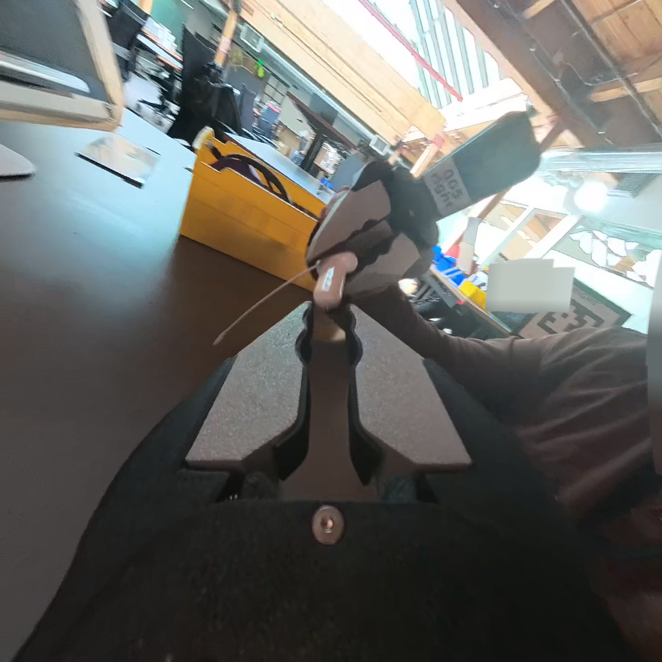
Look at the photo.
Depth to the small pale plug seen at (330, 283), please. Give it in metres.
0.144 m
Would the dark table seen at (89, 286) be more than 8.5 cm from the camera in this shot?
yes
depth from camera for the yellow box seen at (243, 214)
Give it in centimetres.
34.4 cm
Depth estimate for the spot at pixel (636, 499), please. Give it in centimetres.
26.4 cm
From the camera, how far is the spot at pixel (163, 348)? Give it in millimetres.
208 mm
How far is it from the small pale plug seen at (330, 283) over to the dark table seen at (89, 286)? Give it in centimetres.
19.5 cm
